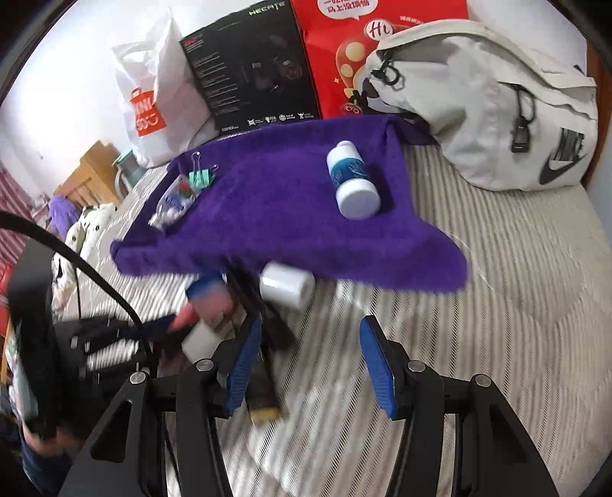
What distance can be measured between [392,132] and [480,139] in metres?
0.102

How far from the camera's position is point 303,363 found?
154 mm

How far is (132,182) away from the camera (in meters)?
0.477

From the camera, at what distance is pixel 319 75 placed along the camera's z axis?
263 millimetres

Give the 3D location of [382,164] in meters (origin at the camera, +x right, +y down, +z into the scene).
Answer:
(0.081, -0.108, 0.241)

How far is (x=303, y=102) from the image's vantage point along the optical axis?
0.319 m

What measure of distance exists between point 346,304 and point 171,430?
0.190 meters

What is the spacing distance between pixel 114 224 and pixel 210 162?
0.262m

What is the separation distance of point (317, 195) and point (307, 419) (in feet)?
0.666

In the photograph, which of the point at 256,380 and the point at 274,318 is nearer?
the point at 256,380

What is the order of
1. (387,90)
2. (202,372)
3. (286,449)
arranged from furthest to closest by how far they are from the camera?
1. (387,90)
2. (286,449)
3. (202,372)

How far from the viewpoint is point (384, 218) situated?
200 mm

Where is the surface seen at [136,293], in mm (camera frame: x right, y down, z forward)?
(-215, 41, 230)

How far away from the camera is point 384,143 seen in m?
0.243

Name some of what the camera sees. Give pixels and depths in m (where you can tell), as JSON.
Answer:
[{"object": "dark tube", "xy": [264, 386], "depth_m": 0.141}, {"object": "grey Nike bag", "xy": [493, 103]}, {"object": "cable", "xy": [88, 267]}, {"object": "white Miniso bag", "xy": [152, 95], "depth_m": 0.266}, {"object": "red bag", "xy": [355, 50]}, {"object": "black box", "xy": [249, 64], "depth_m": 0.267}]

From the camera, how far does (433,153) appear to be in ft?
0.813

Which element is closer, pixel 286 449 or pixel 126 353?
pixel 286 449

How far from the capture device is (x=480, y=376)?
0.063m
